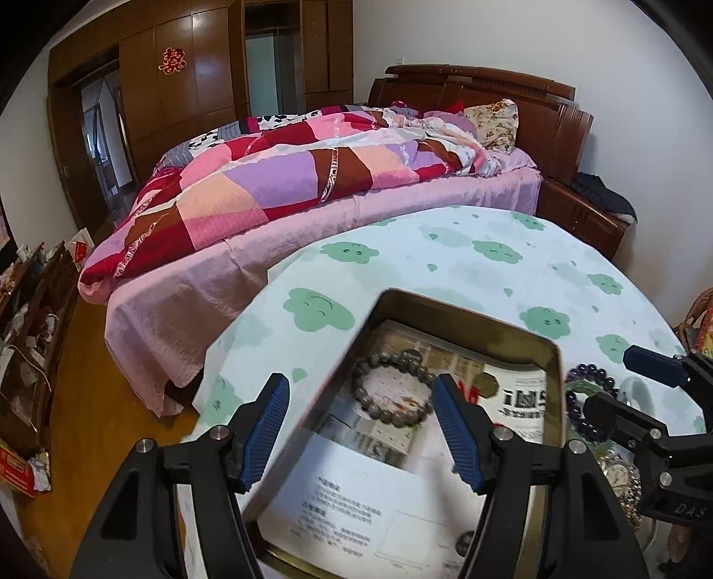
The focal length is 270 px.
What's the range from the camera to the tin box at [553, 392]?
6.0 inches
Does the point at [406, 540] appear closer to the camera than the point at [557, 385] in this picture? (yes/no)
yes
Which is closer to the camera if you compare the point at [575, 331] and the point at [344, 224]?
the point at [575, 331]
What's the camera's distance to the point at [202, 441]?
2.6 inches
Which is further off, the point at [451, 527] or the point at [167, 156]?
the point at [167, 156]
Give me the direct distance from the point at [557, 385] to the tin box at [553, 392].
0.3 inches
